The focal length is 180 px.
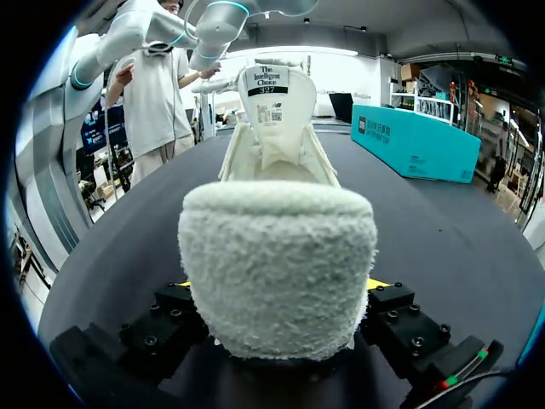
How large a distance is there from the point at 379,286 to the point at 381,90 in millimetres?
5130

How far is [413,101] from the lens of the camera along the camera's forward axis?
2.782m

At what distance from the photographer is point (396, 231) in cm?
18.6

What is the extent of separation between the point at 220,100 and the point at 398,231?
4.413 meters

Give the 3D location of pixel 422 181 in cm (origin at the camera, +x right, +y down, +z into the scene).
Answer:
(29.6, -6.0, 30.1)

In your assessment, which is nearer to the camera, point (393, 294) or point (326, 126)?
point (393, 294)

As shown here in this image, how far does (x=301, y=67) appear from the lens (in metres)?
1.201

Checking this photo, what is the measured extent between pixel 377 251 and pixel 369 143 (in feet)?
1.367

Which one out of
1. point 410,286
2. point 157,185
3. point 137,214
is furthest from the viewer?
point 157,185

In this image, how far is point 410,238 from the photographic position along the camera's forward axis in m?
0.174

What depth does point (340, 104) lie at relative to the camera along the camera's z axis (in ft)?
3.933

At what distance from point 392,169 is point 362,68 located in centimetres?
453.1

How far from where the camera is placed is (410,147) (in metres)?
0.282

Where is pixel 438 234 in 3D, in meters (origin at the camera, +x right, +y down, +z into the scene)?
(0.200, 0.033, 0.171)

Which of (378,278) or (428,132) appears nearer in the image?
(378,278)

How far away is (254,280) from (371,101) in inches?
182.21

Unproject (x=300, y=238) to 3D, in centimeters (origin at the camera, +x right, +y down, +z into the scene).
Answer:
(0.3, 0.7, 4.3)

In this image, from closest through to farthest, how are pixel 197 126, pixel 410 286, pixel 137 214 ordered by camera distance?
pixel 410 286, pixel 137 214, pixel 197 126

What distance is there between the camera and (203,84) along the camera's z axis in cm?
134.6

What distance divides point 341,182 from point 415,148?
0.617ft

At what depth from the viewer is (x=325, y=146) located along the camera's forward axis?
1.667 feet

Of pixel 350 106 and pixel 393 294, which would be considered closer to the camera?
pixel 393 294

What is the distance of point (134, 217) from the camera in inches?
8.96
